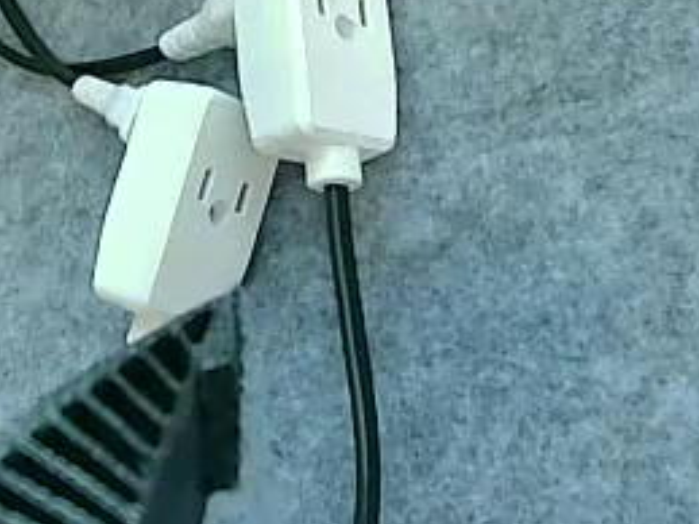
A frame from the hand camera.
1. Compared with the point at 322,447, is the point at 697,325 farther from the camera? Yes or no?
No.
2. How far is the point at 414,166 to the point at 273,468?
7.7 cm.
3. What's the z-distance of the point at 662,252 from the camera?
24.5 cm.
